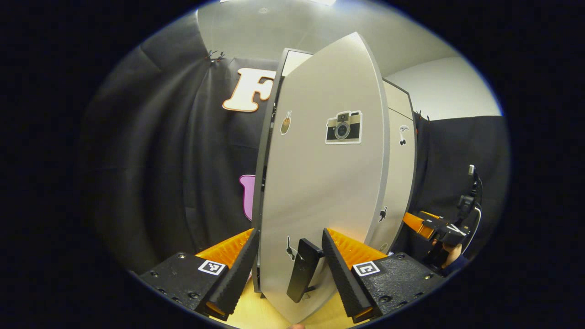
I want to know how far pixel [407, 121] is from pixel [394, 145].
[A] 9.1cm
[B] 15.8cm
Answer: B
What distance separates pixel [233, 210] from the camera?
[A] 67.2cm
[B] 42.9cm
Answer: A
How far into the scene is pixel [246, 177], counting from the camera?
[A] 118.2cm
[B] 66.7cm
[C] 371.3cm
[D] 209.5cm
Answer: B
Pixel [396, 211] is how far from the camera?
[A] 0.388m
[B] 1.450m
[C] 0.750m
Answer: A
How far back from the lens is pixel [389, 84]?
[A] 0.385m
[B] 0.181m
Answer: A
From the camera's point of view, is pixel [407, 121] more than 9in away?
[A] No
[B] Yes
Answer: B
